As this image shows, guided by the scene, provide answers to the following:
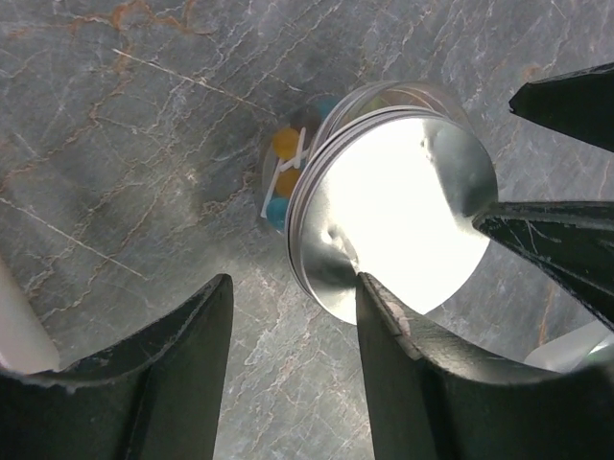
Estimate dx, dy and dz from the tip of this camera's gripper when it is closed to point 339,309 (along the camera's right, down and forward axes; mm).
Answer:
(17, 10, 5)

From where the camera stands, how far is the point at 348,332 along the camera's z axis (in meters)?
0.235

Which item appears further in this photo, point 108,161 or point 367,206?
point 108,161

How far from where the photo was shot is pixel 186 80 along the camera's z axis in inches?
6.87

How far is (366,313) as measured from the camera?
12.3 cm

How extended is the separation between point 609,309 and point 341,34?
0.166 meters

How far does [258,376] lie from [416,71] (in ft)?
0.615

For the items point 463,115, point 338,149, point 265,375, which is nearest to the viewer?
point 338,149

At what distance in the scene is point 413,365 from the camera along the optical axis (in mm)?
76

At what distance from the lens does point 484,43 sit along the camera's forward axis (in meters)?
0.260

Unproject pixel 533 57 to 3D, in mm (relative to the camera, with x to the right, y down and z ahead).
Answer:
(155, -118, 285)

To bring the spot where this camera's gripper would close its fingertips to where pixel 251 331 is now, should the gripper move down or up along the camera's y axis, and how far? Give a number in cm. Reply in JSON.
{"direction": "down", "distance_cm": 3.1}

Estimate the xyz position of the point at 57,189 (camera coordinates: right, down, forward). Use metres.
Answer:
(-0.096, -0.016, 0.156)

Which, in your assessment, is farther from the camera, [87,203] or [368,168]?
[87,203]

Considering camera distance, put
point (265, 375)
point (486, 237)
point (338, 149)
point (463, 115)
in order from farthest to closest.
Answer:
point (463, 115)
point (265, 375)
point (486, 237)
point (338, 149)

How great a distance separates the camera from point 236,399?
0.206 m

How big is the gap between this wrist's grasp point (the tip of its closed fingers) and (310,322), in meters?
0.079

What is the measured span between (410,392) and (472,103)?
0.753ft

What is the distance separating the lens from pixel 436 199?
0.151 m

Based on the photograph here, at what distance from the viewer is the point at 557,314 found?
0.341 m

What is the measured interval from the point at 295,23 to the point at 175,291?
13.7cm

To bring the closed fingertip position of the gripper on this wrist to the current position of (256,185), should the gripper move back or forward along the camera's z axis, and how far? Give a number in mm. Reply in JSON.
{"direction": "forward", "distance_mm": 47}

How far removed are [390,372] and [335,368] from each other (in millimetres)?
148

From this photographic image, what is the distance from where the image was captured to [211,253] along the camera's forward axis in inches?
7.47

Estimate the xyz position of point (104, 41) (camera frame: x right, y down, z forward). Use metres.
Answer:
(-0.078, -0.073, 0.158)

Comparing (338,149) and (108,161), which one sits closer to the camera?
(338,149)

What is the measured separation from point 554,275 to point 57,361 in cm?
19.0
